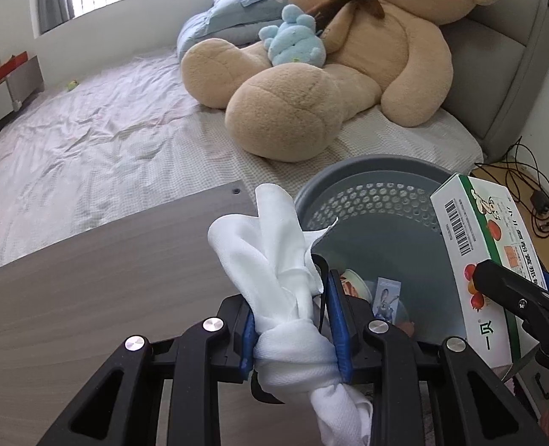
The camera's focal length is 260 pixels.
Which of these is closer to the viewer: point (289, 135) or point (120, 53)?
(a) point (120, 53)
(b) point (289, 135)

(b) point (289, 135)

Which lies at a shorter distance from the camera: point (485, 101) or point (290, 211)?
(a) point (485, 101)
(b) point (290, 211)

(b) point (290, 211)

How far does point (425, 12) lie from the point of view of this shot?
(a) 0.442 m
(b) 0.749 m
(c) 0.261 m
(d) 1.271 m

(a) 0.442 m

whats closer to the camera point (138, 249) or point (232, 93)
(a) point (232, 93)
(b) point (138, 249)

(b) point (138, 249)

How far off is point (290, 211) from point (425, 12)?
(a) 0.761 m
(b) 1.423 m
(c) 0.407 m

(a) 0.761 m

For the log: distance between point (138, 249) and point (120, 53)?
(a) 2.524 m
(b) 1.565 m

(b) 1.565 m

